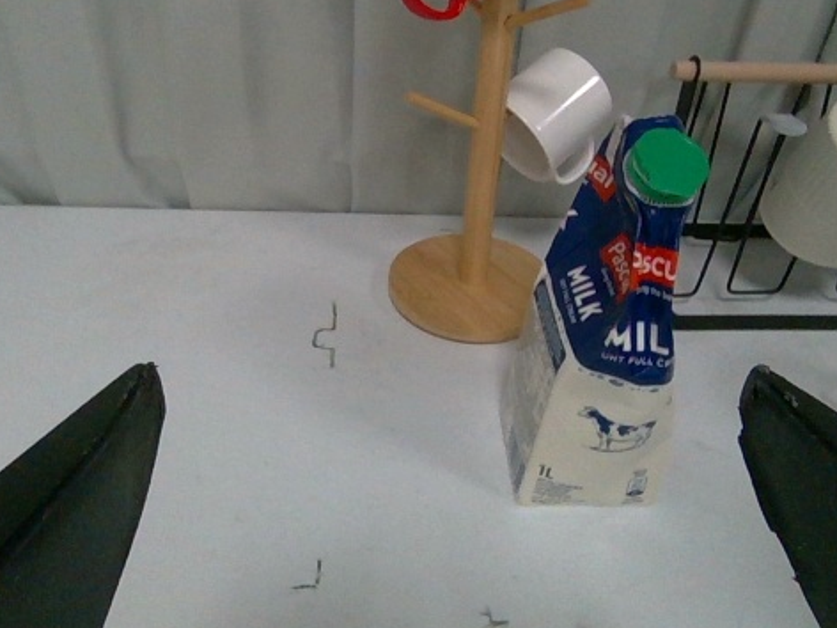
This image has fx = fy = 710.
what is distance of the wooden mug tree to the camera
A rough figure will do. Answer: roughly 0.52 m
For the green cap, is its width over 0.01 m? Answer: yes
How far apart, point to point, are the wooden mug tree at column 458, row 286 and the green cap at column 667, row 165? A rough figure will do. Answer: roughly 0.26 m
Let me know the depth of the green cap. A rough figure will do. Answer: roughly 0.28 m
